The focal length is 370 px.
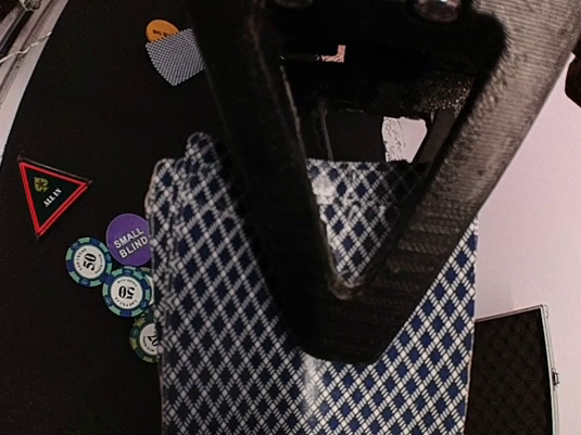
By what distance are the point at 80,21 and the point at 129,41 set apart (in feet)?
0.200

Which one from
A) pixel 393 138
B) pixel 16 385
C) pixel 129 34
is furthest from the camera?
pixel 393 138

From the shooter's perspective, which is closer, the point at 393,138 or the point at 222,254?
the point at 222,254

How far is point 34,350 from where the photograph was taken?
21.1 cm

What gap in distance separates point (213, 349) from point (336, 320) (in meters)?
0.022

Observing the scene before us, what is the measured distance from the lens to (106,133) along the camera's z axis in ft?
1.005

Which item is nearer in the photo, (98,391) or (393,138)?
(98,391)

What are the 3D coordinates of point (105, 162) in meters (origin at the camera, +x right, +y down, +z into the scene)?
(-0.164, -0.050, 0.299)

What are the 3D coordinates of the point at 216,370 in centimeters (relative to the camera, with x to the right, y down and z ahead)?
(-1.3, 2.7, 6.1)

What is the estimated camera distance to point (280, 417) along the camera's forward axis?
60 millimetres

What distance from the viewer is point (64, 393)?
0.216 meters

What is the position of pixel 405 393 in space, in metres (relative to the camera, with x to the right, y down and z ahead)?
(0.021, 0.032, 0.060)

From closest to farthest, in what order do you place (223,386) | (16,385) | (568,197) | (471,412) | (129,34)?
(223,386) < (16,385) < (129,34) < (471,412) < (568,197)

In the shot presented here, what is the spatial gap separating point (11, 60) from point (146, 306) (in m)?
0.256

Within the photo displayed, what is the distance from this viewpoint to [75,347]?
23.4 cm

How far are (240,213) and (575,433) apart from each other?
67.3cm

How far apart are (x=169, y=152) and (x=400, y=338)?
0.334 metres

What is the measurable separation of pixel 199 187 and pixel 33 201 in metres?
0.256

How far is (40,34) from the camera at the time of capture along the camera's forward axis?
273mm

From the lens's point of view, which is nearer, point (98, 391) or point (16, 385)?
point (16, 385)

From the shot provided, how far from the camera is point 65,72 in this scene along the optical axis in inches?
11.26

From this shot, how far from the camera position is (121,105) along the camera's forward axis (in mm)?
324

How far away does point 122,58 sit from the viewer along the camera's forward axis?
337 millimetres
